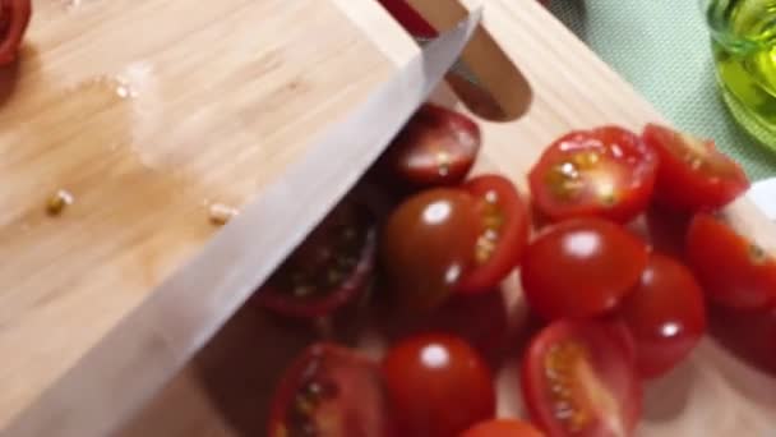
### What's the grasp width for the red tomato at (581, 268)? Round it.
2 cm

